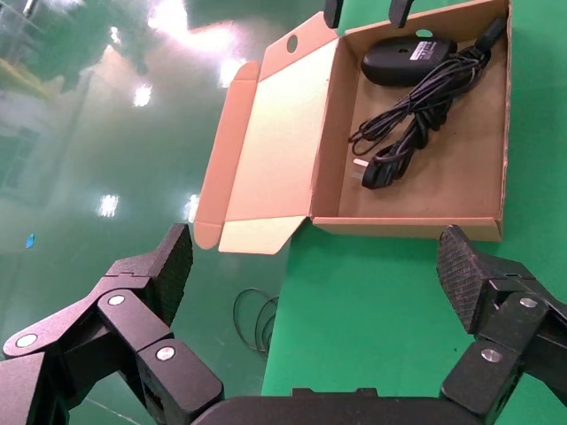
### Measured side to side, is the mouse at 406,60 larger than 0.02 m?
Yep.

